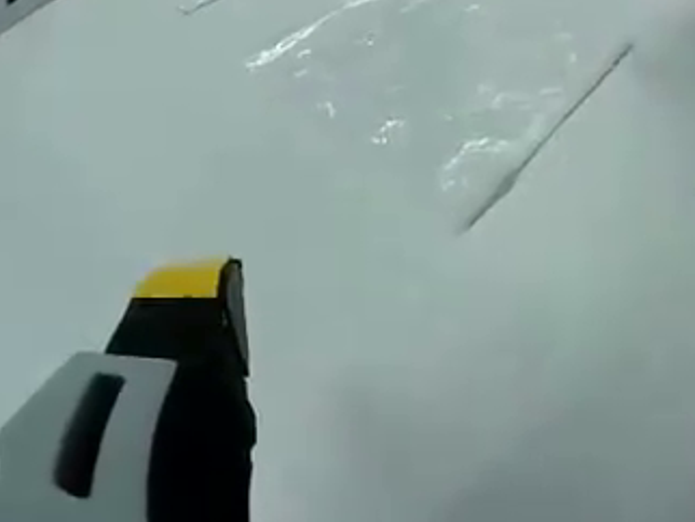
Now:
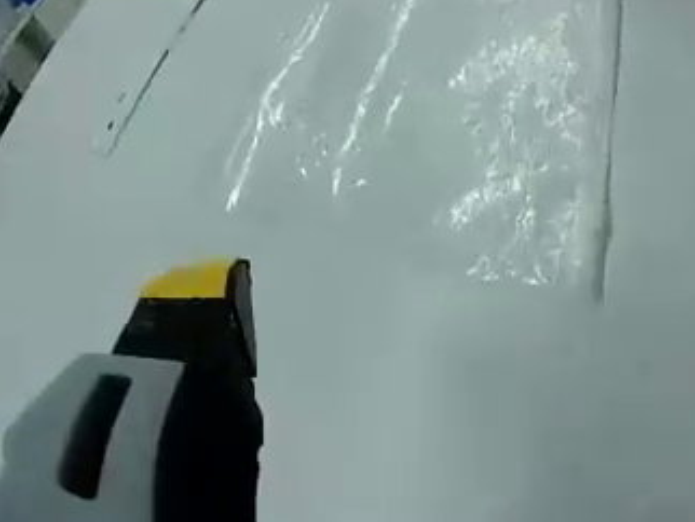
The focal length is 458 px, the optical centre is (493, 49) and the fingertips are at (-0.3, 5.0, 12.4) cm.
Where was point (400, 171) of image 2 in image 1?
[373, 114]
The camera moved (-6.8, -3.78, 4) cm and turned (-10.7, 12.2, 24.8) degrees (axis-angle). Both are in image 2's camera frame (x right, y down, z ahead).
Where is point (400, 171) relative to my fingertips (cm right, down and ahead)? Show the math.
Match in image 1: (373, 114)
Lens distortion: small
Corrected for the turn = (373, 114) rotated by (10.7, -12.2, -24.8) degrees = (291, 100)
Parallax in x = 291 - 400 = -109 px
Pixels from centre = 291 - 493 = -202 px
Depth = (focal length · move right - pixels from centre · move ahead) / parallax = (458 · (-6.8) - (-202) · 4) / (-109) = (-3114.4 - (-808)) / (-109) = -2306.4 / (-109) = 21.2 cm
Right of the camera ≈ -4.5 cm
Down from the camera ≈ 5.9 cm
From the fingertips = (right, down, depth) - fingertips = (-4.5, 5.9, 21.2) - (-0.3, 5.0, 12.4) = (-4.2, 0.9, 8.8) cm
Between the fingers? no
